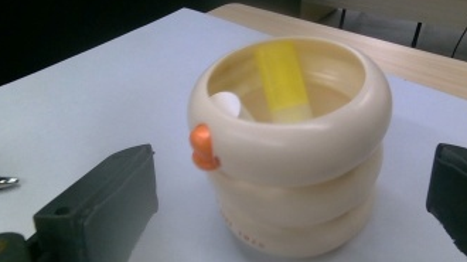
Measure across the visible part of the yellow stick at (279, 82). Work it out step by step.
Physical size ≈ 2.7 cm
Opposite edges: (261, 87), (304, 76)
Apparent size = √((304 - 261)² + (87 - 76)²) = 44 px
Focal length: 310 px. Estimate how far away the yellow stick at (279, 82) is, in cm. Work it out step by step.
Distance = focal length · physical size / apparent size = 310 · 2.7 / 44 = 19.0 cm
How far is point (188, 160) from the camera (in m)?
0.25
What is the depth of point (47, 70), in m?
0.41
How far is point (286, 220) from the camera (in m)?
0.15
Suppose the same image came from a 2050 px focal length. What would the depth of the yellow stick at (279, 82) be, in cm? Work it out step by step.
Distance = focal length · physical size / apparent size = 2050 · 2.7 / 44 = 125.8 cm
